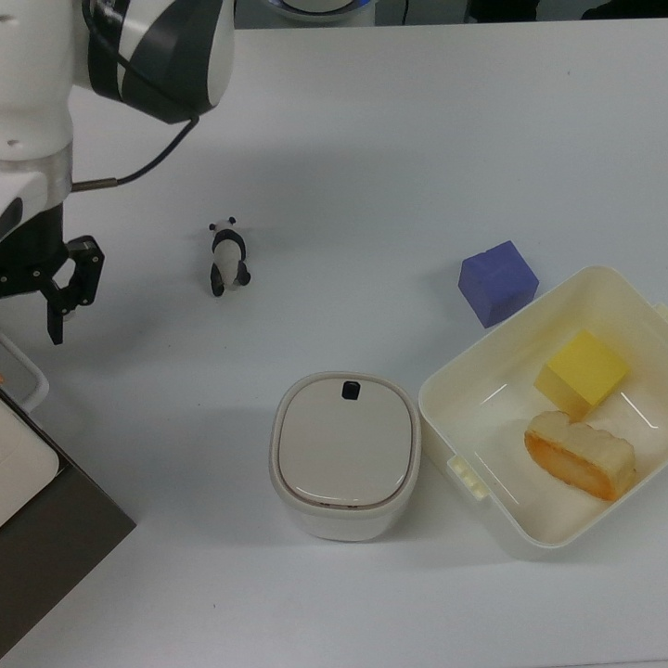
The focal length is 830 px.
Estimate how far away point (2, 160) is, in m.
0.562
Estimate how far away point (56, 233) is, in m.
0.643
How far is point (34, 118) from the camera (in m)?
0.551
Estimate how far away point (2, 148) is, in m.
0.555
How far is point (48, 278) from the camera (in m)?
0.684
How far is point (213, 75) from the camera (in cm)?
59.9
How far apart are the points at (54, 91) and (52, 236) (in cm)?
13.2
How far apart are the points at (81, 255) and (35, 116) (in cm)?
17.4
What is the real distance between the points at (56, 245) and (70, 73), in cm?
15.0
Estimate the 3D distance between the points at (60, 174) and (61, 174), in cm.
0.1
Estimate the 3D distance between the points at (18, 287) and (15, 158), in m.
0.155
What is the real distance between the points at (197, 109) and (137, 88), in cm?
4.5
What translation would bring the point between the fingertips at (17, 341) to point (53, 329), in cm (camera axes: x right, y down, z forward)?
3.0, -1.1, 0.6
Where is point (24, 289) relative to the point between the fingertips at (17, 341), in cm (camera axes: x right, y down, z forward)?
3.0, -4.5, -5.3
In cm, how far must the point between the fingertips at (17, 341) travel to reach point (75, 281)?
7.6
